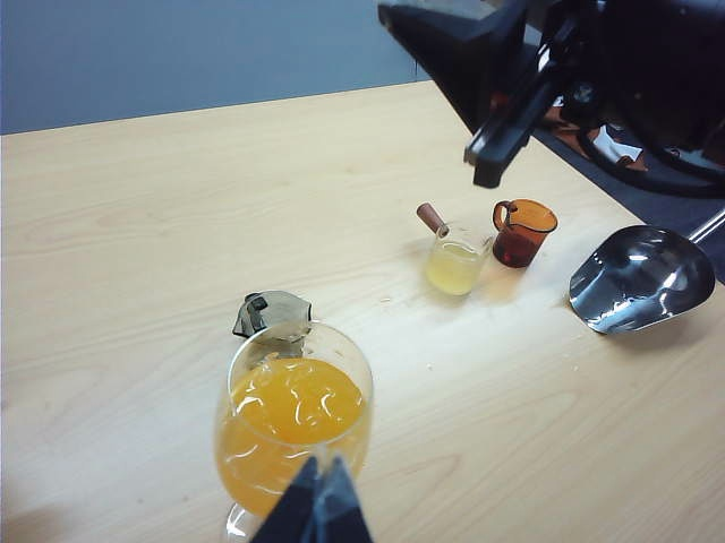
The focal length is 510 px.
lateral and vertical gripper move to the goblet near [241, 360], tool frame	5.8 centimetres left, 8.5 centimetres down
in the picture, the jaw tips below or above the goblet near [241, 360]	below
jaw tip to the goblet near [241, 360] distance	17.4 centimetres
